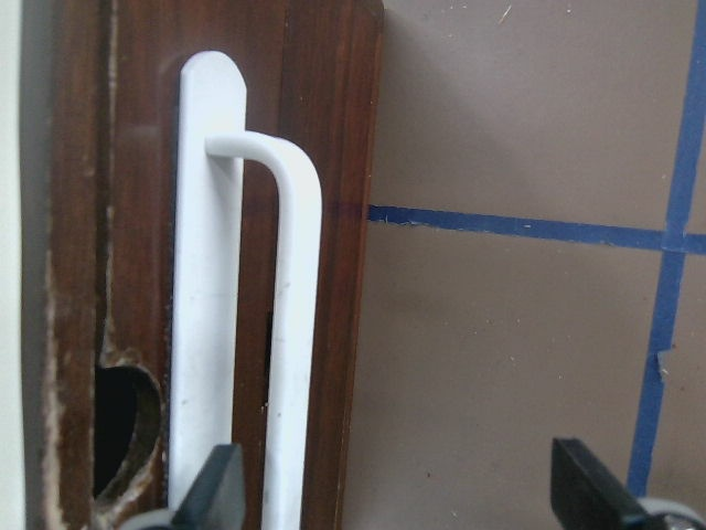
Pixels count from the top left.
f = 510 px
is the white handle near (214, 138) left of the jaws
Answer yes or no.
yes
